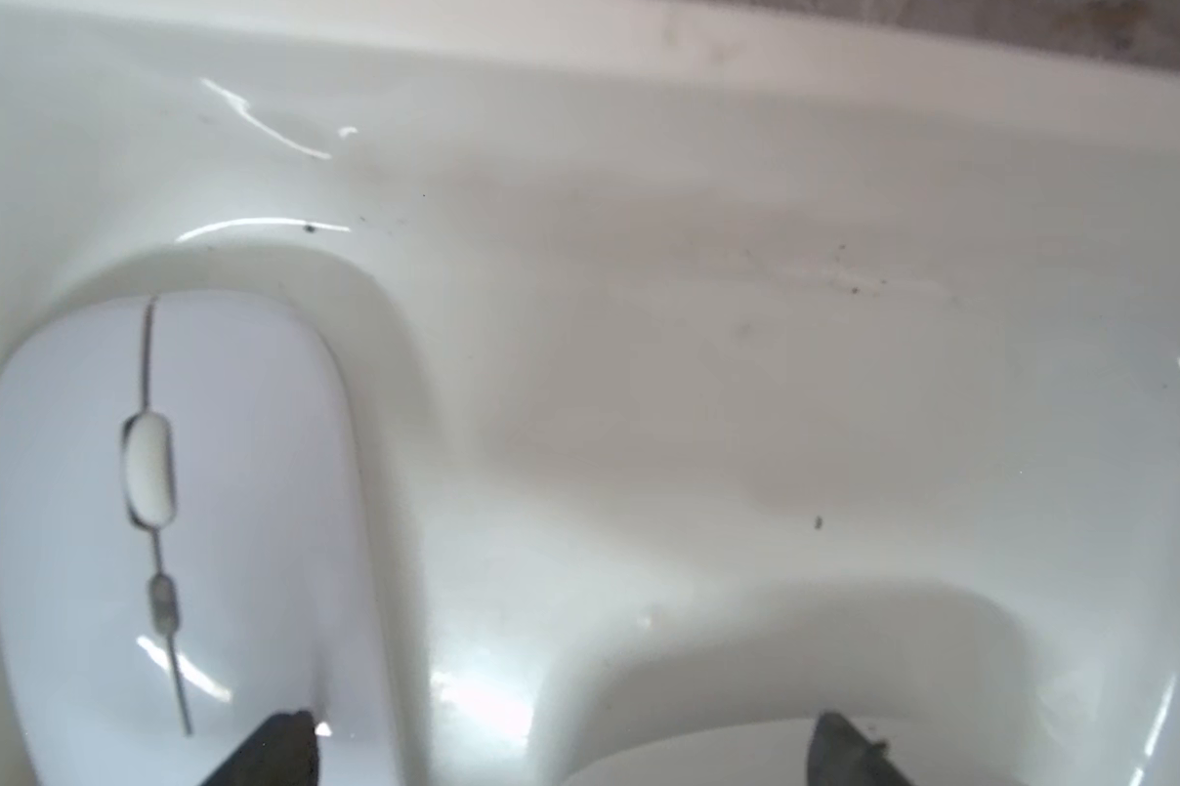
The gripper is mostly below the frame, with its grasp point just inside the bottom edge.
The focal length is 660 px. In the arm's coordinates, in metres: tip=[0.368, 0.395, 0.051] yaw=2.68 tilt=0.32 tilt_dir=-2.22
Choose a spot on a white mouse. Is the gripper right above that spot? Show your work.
White mouse: pixel (224, 481)
Going straight down, the gripper lands at: (555, 627)
Offset right in the image ≈ -0.049 m
Offset up in the image ≈ 0.036 m
Image right, in the arm's axes = (cos(yaw), sin(yaw)) = (cos(2.68), sin(2.68)) = (-0.895, 0.445)
Image up, in the arm's axes = (-sin(yaw), cos(yaw)) = (-0.445, -0.895)
Move = offset right × image right + offset up × image up = -0.049 × (-0.895, 0.445) + 0.036 × (-0.445, -0.895) = (0.028, -0.054) m
Goal = tip + move = (0.368, 0.395) + (0.028, -0.054) = (0.396, 0.341) m
Length of the move = √(0.028² + (-0.054)²) = 0.061 m
Lined up (within 0.02 m)? 0.061 ≥ 0.02, so no
